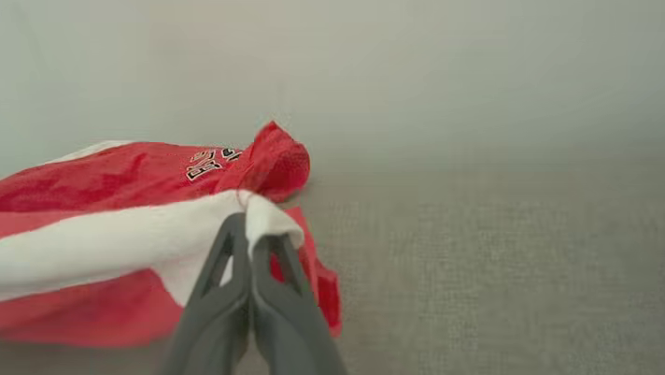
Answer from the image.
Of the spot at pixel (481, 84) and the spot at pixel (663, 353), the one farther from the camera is the spot at pixel (481, 84).
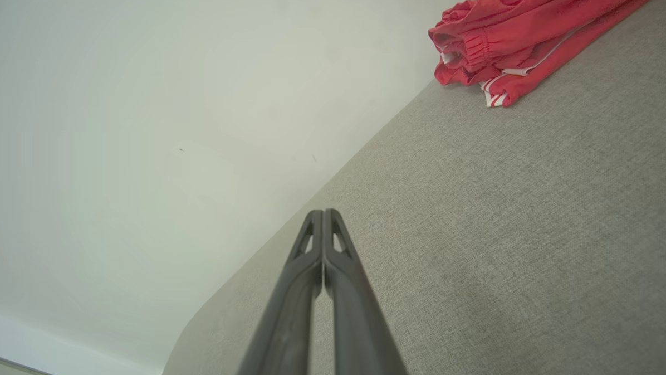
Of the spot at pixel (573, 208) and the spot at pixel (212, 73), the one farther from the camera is the spot at pixel (212, 73).
